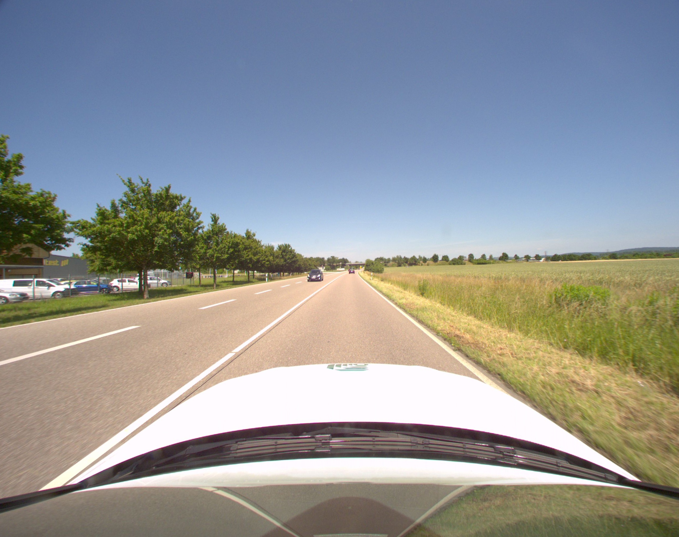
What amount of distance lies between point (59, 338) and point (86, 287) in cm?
2920

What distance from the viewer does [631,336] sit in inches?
168

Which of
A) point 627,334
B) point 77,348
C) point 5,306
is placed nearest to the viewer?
point 627,334

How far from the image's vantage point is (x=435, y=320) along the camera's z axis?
678cm

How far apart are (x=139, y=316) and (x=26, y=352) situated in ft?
12.4

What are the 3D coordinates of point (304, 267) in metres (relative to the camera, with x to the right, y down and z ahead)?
(-12.39, 0.27, 78.08)

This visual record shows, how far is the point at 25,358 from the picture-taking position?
456 cm

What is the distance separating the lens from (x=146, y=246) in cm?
1969

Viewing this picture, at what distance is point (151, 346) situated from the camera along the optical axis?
5.15 meters

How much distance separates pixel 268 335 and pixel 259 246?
118ft

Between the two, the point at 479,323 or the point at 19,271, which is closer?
the point at 479,323

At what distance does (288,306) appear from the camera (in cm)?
1038

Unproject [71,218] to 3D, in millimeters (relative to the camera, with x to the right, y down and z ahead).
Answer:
(-12397, -2201, 11558)

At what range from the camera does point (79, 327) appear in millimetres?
7095

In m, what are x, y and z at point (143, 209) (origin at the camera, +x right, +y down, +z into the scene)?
(-15.12, -4.26, 19.11)

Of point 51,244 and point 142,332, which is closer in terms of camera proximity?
point 142,332

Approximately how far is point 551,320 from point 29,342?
11.8 m

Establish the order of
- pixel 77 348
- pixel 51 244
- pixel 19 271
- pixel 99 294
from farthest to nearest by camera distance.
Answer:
pixel 19 271 > pixel 99 294 > pixel 51 244 > pixel 77 348

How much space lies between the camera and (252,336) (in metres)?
5.74

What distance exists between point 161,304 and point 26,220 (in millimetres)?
5576

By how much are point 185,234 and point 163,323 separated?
13326 mm

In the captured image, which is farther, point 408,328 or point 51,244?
point 51,244

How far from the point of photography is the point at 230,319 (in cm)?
789
